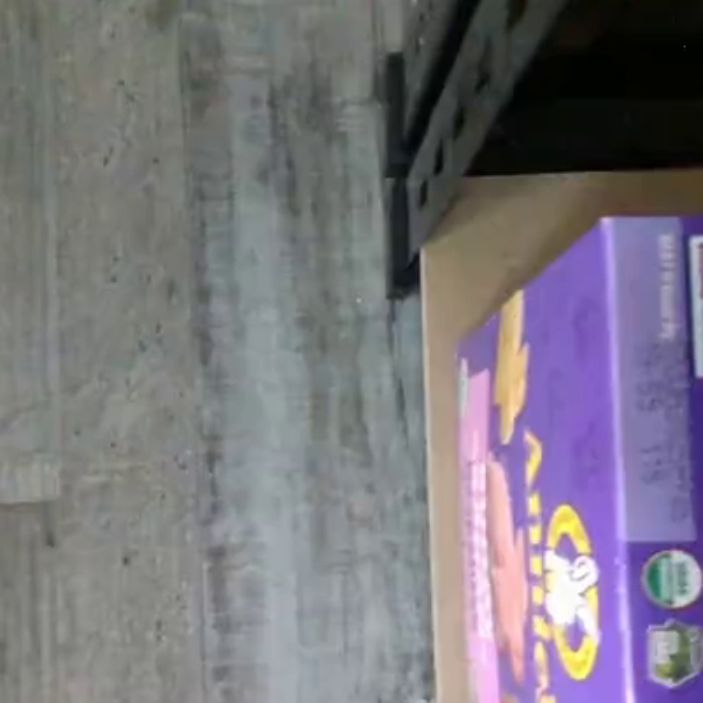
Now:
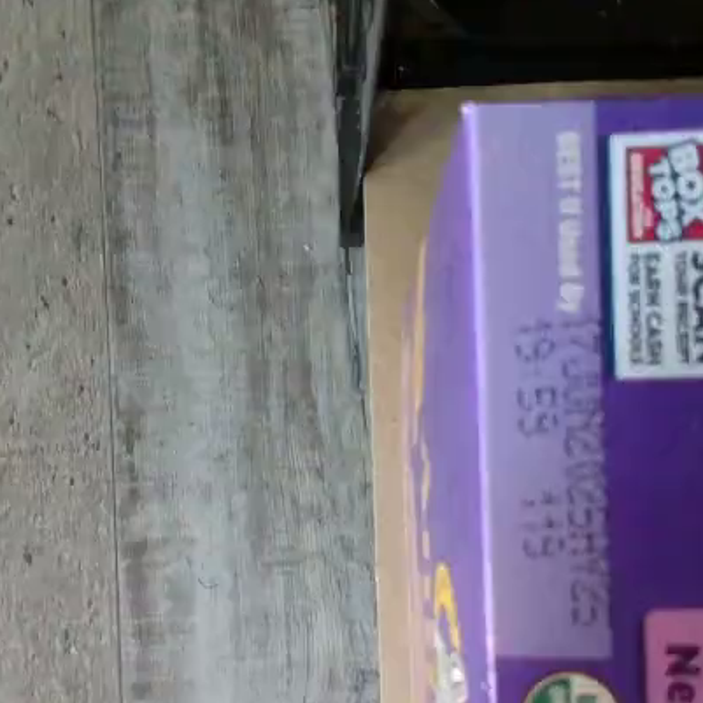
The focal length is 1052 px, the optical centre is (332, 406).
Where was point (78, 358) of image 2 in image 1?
[168, 392]
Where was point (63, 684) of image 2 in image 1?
[156, 668]
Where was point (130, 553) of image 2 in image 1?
[211, 556]
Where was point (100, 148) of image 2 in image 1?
[189, 218]
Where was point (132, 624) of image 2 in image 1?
[213, 617]
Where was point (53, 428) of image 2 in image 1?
[148, 450]
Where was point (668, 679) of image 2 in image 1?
out of view
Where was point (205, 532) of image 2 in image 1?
[276, 538]
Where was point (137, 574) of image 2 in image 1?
[218, 574]
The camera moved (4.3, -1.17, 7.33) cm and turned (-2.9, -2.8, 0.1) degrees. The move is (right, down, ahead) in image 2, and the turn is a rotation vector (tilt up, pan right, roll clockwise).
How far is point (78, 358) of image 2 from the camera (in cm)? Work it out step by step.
In image 1: (168, 392)
Lens distortion: small
With the camera's turn undone = (168, 392) rotated by (2.9, 2.8, -0.1) degrees = (220, 339)
Disparity in x = 220 - 78 = 142 px
Pixels from centre = 220 - 332 = -112 px
Depth = (focal length · move right - pixels from centre · move ahead) / disparity = (1052 · 4.3 - (-112) · 7.33) / 142 = (4523.6 - (-820.96)) / 142 = 5344.56 / 142 = 37.6 cm
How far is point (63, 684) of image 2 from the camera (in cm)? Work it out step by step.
In image 1: (156, 668)
Lens distortion: small
With the camera's turn undone = (156, 668) rotated by (2.9, 2.8, -0.1) degrees = (211, 611)
Disparity in x = 211 - 63 = 148 px
Pixels from centre = 211 - 332 = -121 px
Depth = (focal length · move right - pixels from centre · move ahead) / disparity = (1052 · 4.3 - (-121) · 7.33) / 148 = (4523.6 - (-886.93)) / 148 = 5410.53 / 148 = 36.6 cm
